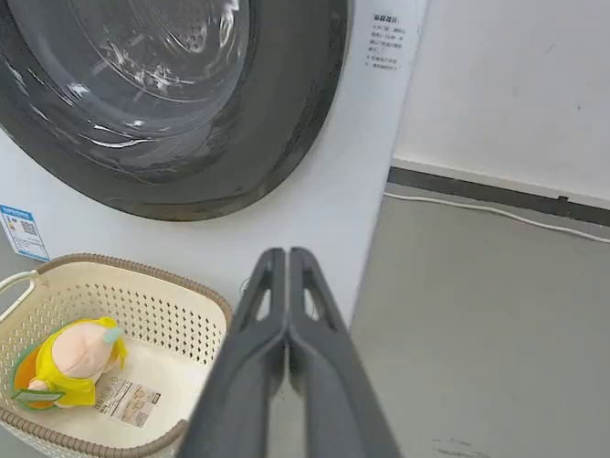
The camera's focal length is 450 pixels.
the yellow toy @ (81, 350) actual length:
141 millimeters
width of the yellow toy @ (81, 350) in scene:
99 millimeters
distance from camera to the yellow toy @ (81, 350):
528 millimeters
